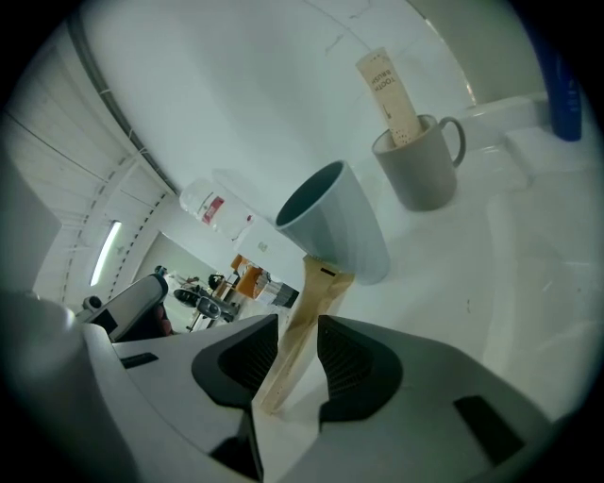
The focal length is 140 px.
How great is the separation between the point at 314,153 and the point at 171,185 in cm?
393.9

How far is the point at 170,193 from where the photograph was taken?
2.641m

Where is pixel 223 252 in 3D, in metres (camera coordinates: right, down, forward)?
(-1.969, 0.251, 3.411)

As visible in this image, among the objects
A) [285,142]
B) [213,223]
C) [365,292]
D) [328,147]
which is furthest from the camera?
[213,223]

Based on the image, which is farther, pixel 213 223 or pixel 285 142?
pixel 213 223

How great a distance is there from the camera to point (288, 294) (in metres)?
1.279

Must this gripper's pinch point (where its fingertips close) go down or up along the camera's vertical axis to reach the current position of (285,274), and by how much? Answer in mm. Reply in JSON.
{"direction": "down", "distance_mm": 172}

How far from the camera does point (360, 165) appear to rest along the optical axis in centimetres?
28.9

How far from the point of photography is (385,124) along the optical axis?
188mm

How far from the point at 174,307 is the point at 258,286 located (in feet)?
11.490

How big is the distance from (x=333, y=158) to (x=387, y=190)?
0.174 meters

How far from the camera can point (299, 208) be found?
15.1 cm

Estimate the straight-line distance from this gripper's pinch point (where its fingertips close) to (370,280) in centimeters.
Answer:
9.4

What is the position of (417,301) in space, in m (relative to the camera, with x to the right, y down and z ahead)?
(0.110, 0.055, 0.106)

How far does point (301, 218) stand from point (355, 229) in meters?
0.044

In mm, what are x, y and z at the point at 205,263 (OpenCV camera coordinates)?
(-2485, 555, 3338)

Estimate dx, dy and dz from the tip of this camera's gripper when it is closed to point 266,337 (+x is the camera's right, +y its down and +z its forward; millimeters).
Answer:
(-15, 10, -23)

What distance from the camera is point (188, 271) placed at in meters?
3.176

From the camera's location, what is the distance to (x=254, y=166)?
528 mm

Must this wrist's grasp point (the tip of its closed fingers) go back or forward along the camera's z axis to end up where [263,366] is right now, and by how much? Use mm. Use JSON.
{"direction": "back", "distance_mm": 33}

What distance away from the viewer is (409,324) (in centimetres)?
10.0

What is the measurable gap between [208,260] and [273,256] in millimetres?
3222

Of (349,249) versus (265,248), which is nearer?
(349,249)

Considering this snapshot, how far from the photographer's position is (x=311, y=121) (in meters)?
0.259

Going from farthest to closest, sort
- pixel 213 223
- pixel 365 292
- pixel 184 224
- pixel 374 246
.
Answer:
pixel 184 224, pixel 213 223, pixel 365 292, pixel 374 246

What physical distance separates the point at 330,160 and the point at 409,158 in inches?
10.19

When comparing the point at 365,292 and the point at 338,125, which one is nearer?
the point at 365,292
